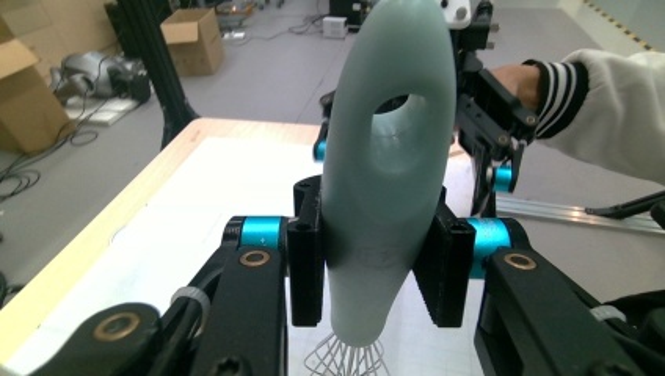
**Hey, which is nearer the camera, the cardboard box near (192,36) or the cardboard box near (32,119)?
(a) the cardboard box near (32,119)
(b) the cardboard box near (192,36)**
a

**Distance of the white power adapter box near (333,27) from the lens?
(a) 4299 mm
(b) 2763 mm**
b

